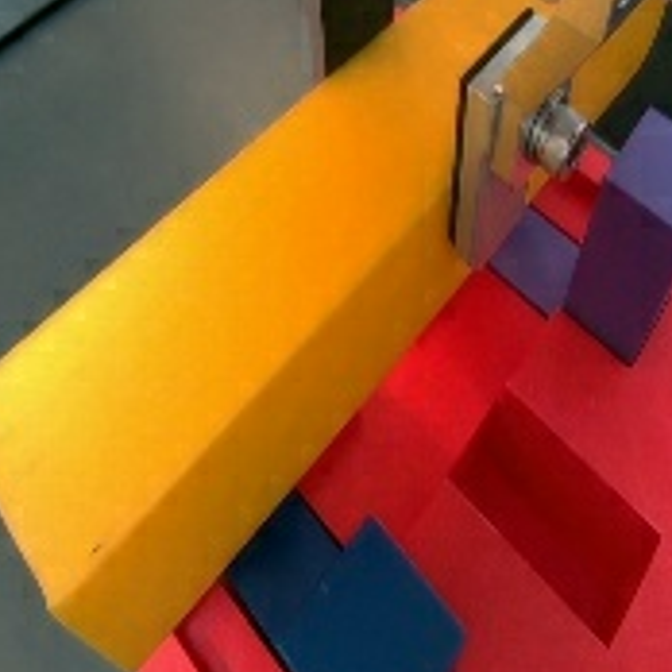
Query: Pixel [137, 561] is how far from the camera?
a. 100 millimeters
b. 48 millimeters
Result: a.
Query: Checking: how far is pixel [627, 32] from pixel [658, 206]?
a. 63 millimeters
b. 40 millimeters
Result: b.
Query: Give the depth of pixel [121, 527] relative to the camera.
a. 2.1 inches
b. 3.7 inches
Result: b.
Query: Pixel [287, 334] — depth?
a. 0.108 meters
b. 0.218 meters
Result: a.
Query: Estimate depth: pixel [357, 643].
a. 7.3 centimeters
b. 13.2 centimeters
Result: b.
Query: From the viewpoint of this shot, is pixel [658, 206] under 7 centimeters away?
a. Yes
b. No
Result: b.
